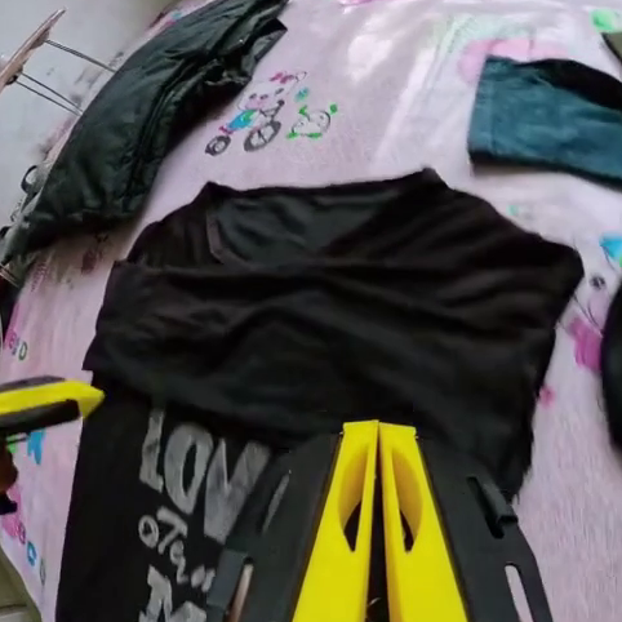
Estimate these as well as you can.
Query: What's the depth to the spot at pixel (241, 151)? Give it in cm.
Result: 58.9 centimetres
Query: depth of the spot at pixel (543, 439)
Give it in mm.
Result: 236 millimetres
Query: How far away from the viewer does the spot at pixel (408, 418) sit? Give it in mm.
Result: 274 millimetres
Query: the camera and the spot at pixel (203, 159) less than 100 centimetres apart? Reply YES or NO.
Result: YES
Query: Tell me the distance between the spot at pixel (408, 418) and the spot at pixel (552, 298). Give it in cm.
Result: 16.4 centimetres
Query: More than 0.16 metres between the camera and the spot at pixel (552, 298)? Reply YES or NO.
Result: YES
